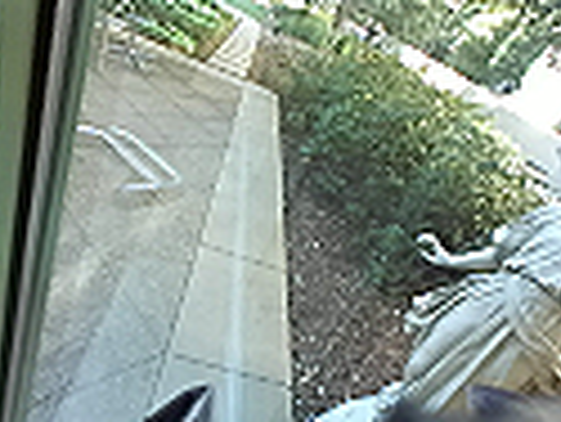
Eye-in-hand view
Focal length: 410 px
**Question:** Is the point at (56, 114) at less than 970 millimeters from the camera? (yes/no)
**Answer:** Yes.

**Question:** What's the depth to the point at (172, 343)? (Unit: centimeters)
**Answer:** Approximately 143.0 centimeters.

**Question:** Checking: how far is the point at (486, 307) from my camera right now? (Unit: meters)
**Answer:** Approximately 0.981 meters.

